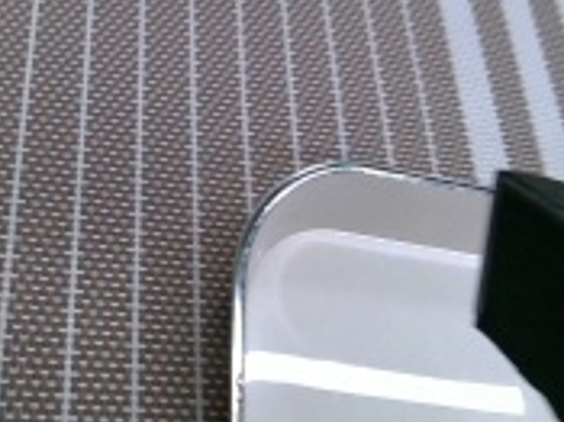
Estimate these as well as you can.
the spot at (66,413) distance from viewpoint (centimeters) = 12.3
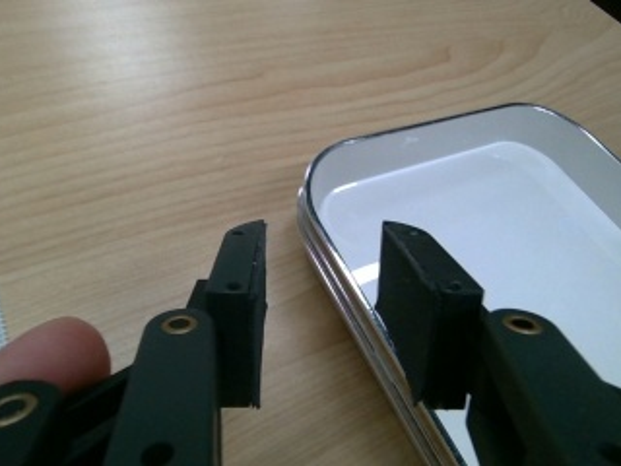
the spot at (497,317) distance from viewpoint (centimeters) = 7.3
